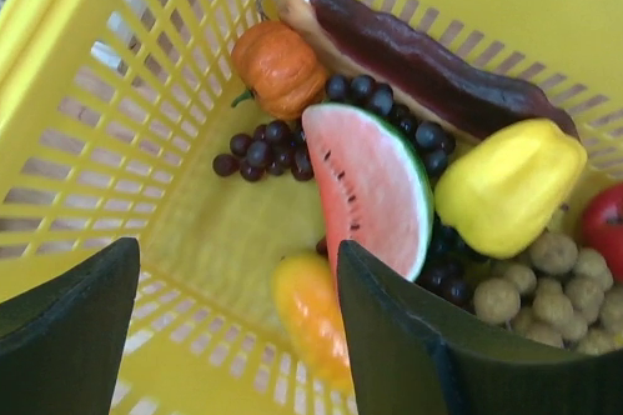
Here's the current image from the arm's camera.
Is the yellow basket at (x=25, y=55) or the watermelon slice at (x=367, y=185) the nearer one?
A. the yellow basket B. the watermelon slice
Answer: A
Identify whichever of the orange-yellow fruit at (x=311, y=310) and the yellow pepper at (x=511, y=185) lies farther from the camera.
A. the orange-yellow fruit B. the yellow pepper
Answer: A
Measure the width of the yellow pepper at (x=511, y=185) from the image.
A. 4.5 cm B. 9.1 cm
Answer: B
